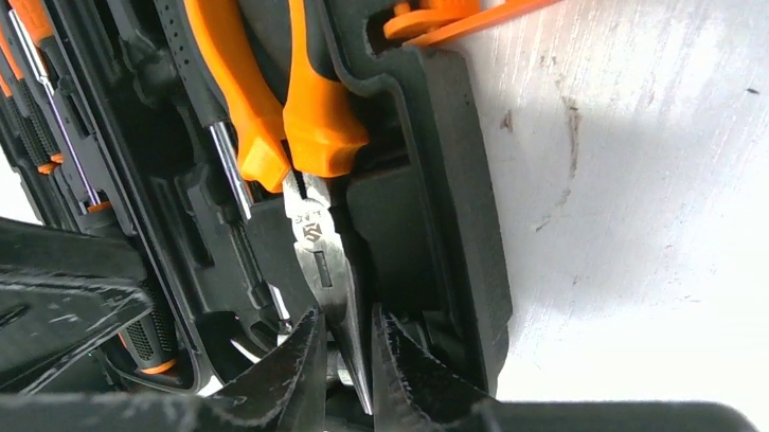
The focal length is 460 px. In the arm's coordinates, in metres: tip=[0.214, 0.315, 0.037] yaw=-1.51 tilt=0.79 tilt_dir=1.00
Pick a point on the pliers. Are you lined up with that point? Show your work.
Pliers: at (316, 122)
Going straight down, the gripper lands at: (380, 287)
Error right in the picture ≈ 0.004 m
Error up in the picture ≈ 0.062 m
Picture right, in the arm's axes = (cos(yaw), sin(yaw)) = (cos(-1.51), sin(-1.51)) = (0.061, -0.998)
Picture up, in the arm's axes = (-sin(yaw), cos(yaw)) = (0.998, 0.061)
Move = error right × picture right + error up × picture up = 0.004 × (0.061, -0.998) + 0.062 × (0.998, 0.061) = (0.062, 0.000) m
New position = tip + move = (0.214, 0.315) + (0.062, 0.000) = (0.276, 0.315) m
Length of the move = √(0.062² + 0.000²) = 0.062 m
Lined up (within 0.02 m)? 0.062 ≥ 0.02, so no
